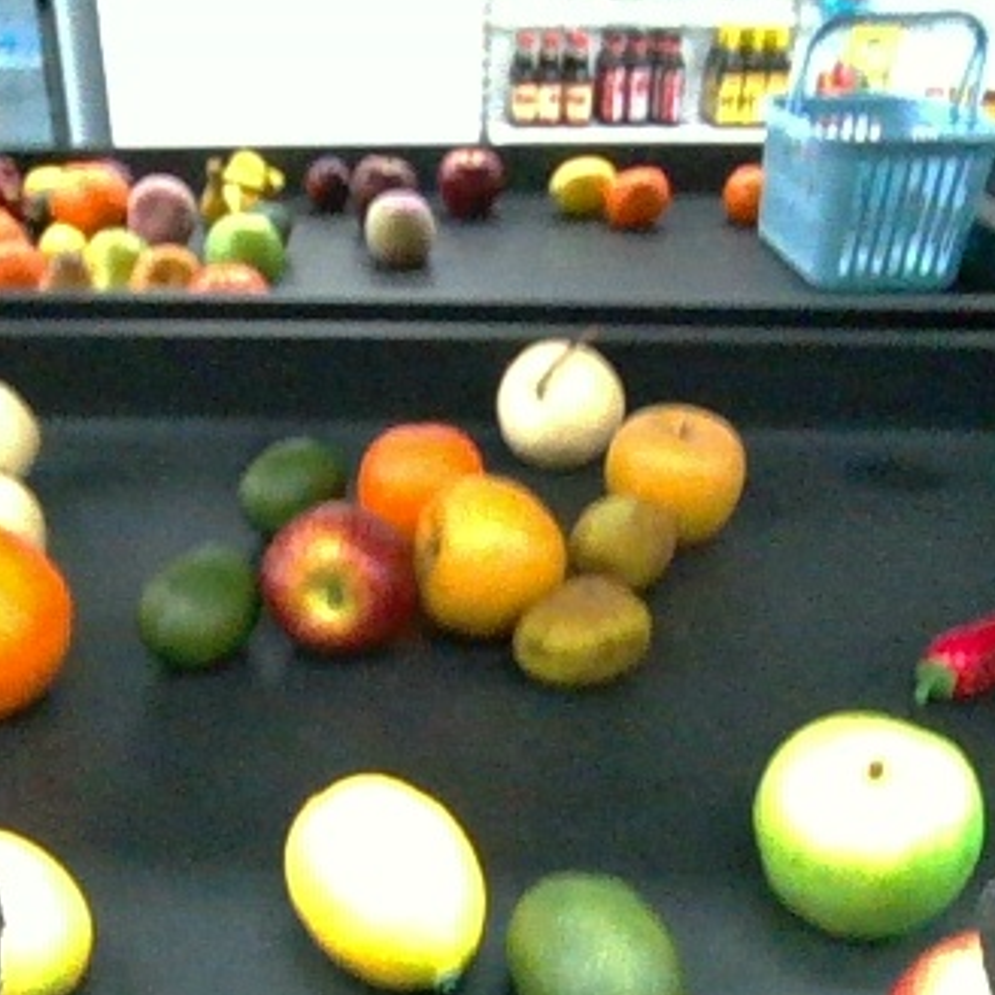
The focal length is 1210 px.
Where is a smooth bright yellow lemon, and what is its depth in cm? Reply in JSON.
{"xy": [383, 878], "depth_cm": 44.6}
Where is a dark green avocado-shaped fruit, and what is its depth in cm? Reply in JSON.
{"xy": [596, 969], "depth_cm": 41.6}
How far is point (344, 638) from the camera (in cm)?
66.0
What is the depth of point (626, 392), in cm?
94.9
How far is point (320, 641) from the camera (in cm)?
66.2
